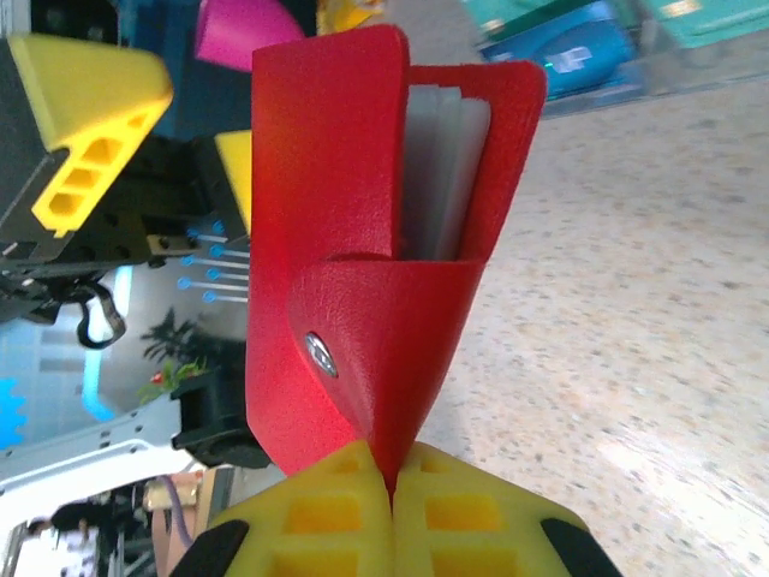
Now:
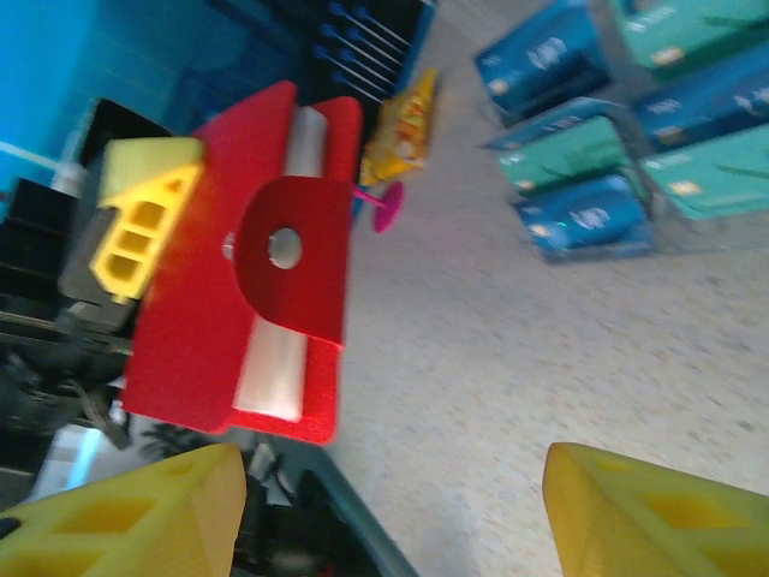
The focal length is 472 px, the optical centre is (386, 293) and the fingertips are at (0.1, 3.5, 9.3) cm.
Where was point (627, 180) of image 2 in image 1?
[613, 7]
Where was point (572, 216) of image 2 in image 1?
[550, 59]
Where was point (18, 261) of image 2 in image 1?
out of view
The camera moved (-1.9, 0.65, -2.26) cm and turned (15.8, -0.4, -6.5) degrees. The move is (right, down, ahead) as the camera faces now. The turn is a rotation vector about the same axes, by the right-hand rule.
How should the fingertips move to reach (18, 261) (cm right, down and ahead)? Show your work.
Same point in image 1: out of view, so can't triangulate
Depth by eye ≈ 18.3 cm
Right of the camera ≈ -14.5 cm
Down from the camera ≈ -1.3 cm
From the fingertips = (right, down, depth) − fingertips = (-14.5, -1.3, 18.3) − (0.1, 3.5, 9.3) = (-14.6, -4.8, 9.0) cm
Is that point where the fingertips would close? no
